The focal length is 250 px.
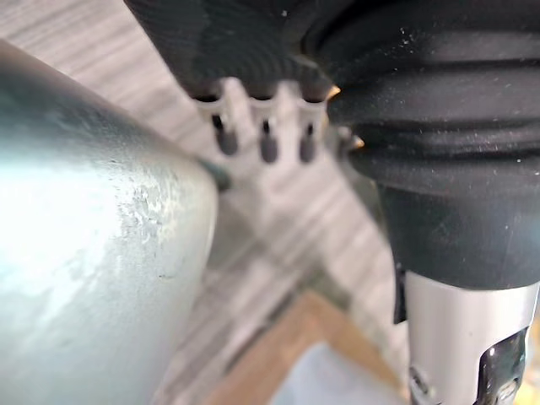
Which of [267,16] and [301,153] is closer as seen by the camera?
[267,16]

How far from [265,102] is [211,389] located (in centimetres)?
64.7

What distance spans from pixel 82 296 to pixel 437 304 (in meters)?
0.090

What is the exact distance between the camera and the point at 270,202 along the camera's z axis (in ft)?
1.972

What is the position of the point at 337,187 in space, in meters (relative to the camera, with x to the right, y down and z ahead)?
(0.156, -0.060, 0.675)

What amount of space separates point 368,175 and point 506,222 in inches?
1.12

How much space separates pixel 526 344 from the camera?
55 millimetres

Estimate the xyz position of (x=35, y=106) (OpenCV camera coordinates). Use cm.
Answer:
(-6.3, -2.7, 6.6)

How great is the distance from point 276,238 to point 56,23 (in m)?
0.565

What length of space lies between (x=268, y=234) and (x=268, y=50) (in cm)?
53.9

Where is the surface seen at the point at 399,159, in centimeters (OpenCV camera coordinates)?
(2.6, -1.1, 5.6)

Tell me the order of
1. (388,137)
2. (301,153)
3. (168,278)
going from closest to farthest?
(388,137)
(168,278)
(301,153)

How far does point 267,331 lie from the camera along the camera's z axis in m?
0.630

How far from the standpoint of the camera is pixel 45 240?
62 mm

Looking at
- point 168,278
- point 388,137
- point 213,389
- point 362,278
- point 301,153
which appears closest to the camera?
point 388,137

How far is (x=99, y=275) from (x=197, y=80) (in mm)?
82

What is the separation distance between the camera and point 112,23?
45.7cm

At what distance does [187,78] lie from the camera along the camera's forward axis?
105 mm

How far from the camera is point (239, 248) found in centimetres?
57.9

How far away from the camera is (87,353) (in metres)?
0.070

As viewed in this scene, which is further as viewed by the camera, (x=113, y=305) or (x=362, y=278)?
(x=362, y=278)

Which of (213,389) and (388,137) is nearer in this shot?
(388,137)

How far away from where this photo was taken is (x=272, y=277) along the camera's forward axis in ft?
2.037
